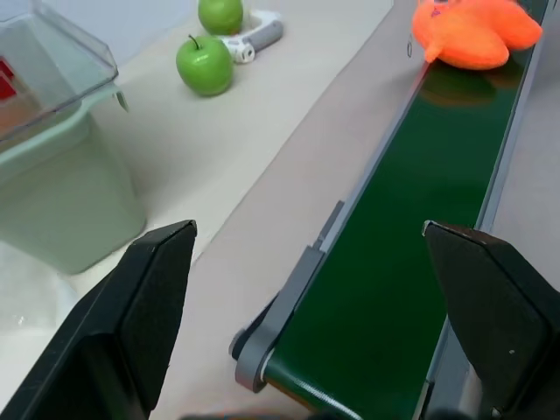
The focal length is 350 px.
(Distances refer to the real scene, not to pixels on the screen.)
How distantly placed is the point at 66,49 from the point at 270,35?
311 mm

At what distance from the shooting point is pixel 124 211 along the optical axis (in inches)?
12.96

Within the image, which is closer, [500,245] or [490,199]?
[500,245]

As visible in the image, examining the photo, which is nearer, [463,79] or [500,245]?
[500,245]

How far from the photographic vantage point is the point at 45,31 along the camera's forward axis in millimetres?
354

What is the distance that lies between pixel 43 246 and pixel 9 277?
90 millimetres

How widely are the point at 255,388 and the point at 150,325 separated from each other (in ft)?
0.524

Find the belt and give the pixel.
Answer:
(403, 227)

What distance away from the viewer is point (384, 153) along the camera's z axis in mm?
280

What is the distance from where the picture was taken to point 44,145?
23.5 centimetres

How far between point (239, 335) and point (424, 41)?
322 millimetres

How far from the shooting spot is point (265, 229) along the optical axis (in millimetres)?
341

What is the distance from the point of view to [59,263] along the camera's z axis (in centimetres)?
32.2

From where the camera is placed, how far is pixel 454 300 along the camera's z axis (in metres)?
0.087

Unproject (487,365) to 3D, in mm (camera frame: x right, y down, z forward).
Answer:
(45, 33, 73)

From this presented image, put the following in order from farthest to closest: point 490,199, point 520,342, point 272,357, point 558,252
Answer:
point 558,252 → point 490,199 → point 272,357 → point 520,342

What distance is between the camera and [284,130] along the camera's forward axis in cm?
42.8

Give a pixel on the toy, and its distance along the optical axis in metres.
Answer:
(472, 39), 0.309 metres

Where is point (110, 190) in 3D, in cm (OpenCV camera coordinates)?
(-15.0, -1.9, 30.4)
